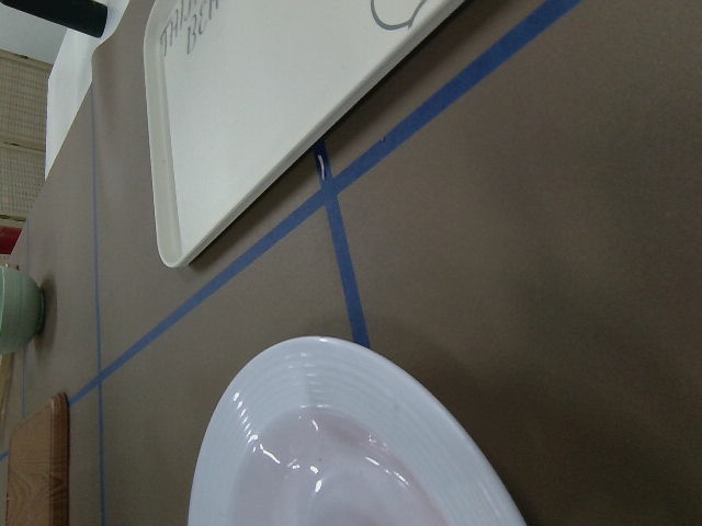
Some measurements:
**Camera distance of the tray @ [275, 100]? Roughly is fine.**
31 cm.

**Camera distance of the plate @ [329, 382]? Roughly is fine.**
21 cm.

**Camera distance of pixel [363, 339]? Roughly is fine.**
24 cm.

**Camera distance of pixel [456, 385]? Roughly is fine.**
20 cm.

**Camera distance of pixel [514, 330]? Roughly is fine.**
18 cm.

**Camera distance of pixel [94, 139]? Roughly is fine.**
63 cm.

